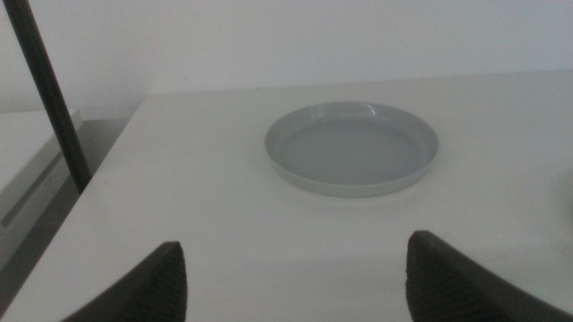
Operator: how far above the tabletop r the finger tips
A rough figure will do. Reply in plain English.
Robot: The drop is 147 millimetres.
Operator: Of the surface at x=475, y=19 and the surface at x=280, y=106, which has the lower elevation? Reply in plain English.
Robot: The surface at x=280, y=106 is lower.
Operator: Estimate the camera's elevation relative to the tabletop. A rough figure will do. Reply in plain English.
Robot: The camera is at 236 millimetres.
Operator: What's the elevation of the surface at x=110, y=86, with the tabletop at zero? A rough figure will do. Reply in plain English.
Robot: Its height is 23 millimetres.
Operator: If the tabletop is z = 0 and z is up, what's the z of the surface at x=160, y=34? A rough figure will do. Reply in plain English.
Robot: Its height is 95 millimetres.
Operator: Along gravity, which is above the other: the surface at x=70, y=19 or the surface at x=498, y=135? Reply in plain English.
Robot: The surface at x=70, y=19 is higher.
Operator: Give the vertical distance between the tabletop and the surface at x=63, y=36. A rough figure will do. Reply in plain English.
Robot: Its height is 100 millimetres.
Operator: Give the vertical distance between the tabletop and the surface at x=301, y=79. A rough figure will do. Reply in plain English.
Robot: Its height is 16 millimetres.
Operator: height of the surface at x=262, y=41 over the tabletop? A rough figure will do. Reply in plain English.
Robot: It's 76 millimetres up.
